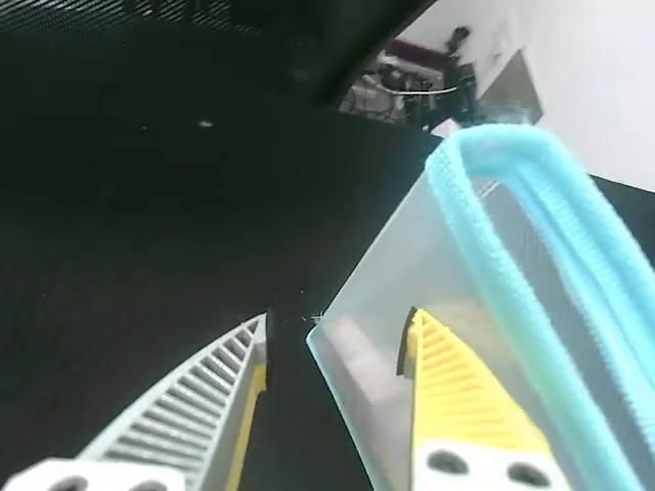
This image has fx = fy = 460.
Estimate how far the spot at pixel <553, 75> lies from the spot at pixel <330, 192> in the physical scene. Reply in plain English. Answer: The straight-line distance between the spot at pixel <330, 192> and the spot at pixel <553, 75> is 118.9 cm.
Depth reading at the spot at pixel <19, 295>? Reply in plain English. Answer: Measured from the camera, the spot at pixel <19, 295> is 31.0 cm away.
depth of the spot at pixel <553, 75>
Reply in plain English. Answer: The range from the camera to the spot at pixel <553, 75> is 131.7 cm.
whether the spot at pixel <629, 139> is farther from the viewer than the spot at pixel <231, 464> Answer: Yes.
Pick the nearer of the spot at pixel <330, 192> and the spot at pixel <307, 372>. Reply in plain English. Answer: Out of the spot at pixel <330, 192> and the spot at pixel <307, 372>, closest to the camera is the spot at pixel <307, 372>.
